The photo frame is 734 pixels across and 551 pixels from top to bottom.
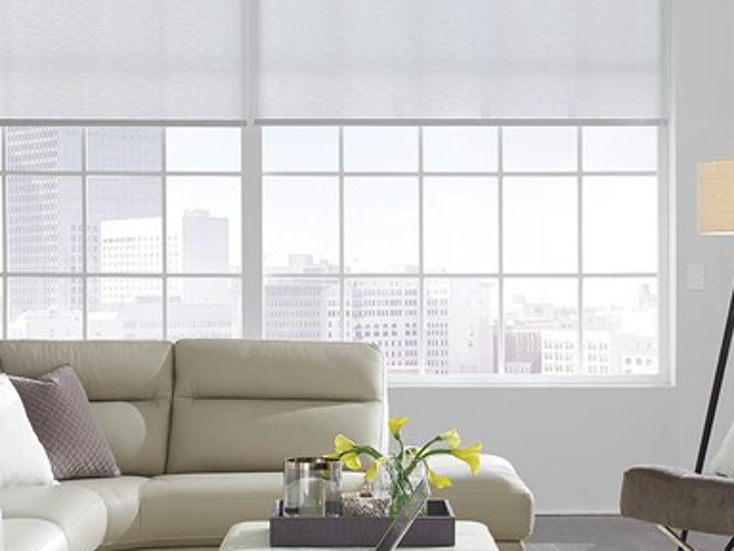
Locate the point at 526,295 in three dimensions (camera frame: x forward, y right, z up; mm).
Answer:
(7502, 774, -99)

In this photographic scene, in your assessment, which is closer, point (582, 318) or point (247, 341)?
point (247, 341)

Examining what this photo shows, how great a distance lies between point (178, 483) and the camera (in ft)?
16.7

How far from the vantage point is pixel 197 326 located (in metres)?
7.34

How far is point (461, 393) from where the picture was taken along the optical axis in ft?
23.8

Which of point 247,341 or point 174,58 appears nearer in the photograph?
point 247,341

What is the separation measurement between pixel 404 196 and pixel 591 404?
1.34m

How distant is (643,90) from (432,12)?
3.52 feet

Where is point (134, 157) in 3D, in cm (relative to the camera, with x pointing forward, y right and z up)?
(726, -113, 57)

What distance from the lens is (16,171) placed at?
23.6 feet

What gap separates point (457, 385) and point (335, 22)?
6.01 feet

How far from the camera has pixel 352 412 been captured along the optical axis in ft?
18.4

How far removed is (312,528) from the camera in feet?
13.4

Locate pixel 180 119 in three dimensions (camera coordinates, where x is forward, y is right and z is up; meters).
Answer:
(7.15, -0.89, 0.75)

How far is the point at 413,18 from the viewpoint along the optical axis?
7276 millimetres

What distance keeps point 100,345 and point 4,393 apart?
2.47ft

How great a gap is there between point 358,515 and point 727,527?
128cm

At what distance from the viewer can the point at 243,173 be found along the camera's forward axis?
7.26 meters

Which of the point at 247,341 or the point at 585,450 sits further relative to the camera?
the point at 585,450

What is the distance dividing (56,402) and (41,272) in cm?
208

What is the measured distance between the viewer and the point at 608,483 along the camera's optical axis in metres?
7.30
